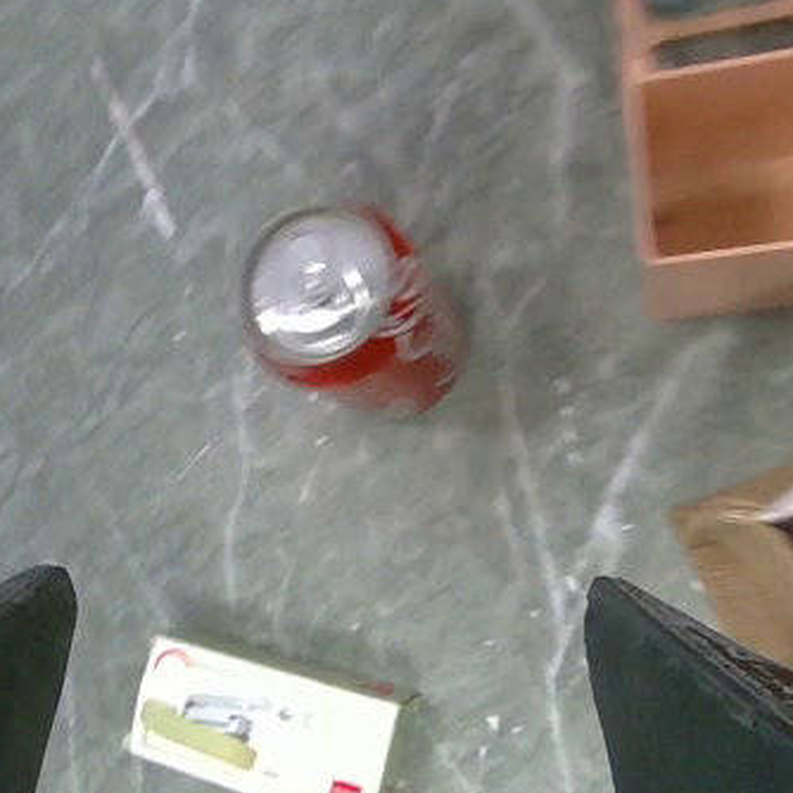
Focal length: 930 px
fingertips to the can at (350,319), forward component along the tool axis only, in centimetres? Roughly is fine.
About 15 cm along the axis.
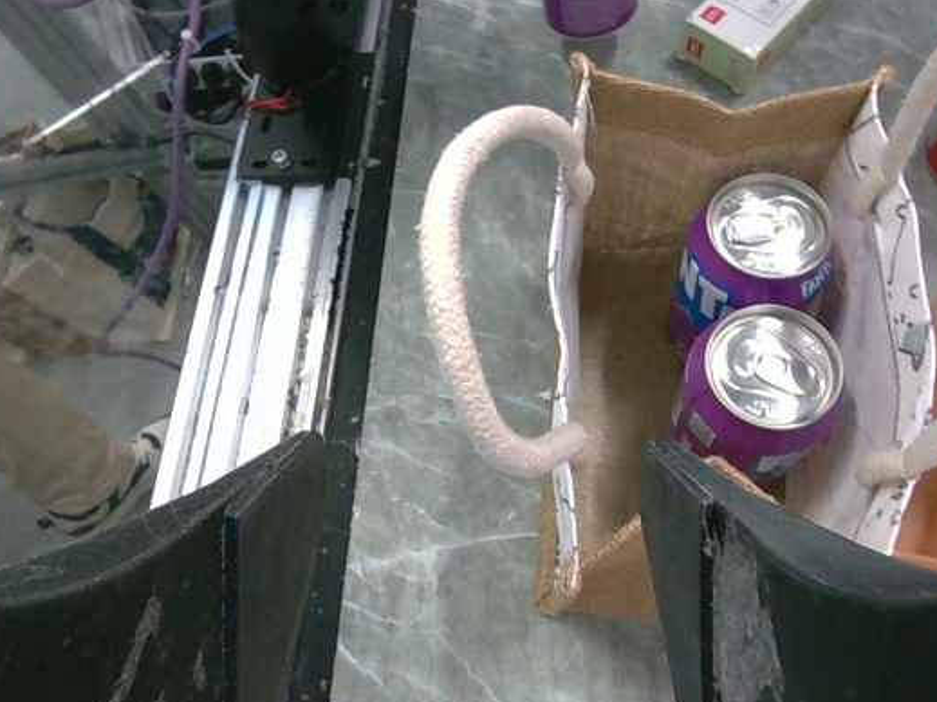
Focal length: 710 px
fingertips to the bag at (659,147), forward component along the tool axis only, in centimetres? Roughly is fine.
About 20 cm along the axis.
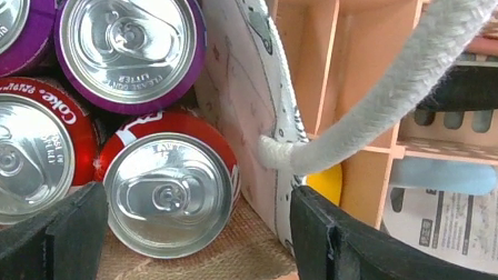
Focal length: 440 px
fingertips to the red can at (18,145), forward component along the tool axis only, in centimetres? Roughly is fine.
About 3 cm along the axis.
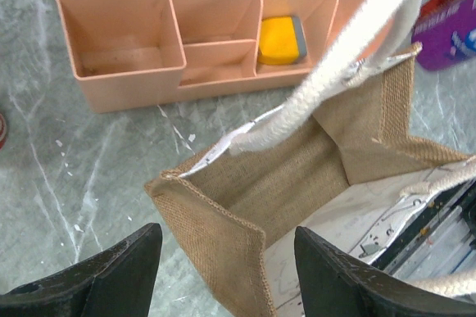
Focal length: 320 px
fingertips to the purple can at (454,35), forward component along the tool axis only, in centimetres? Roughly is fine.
About 29 cm along the axis.
